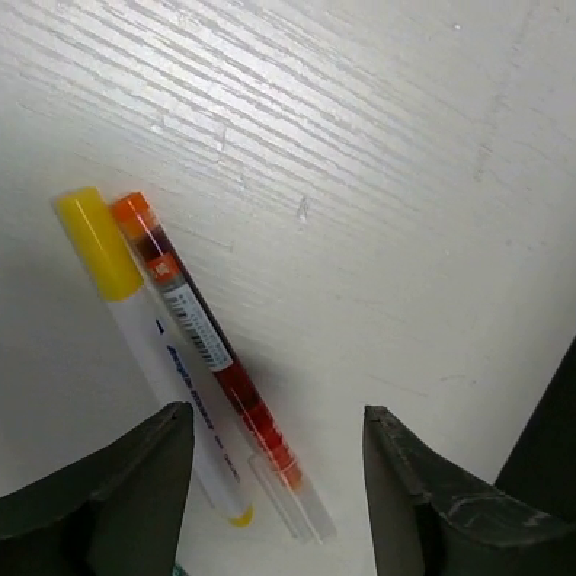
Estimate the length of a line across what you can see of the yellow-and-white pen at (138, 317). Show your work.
Actual span ≈ 12.4 cm
Opposite edges: (72, 192), (247, 522)
Span in pixels = sqrt((247 - 72)^2 + (522 - 192)^2) = 374 px
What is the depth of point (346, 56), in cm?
16.8
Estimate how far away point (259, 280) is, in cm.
18.3
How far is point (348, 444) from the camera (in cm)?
21.5
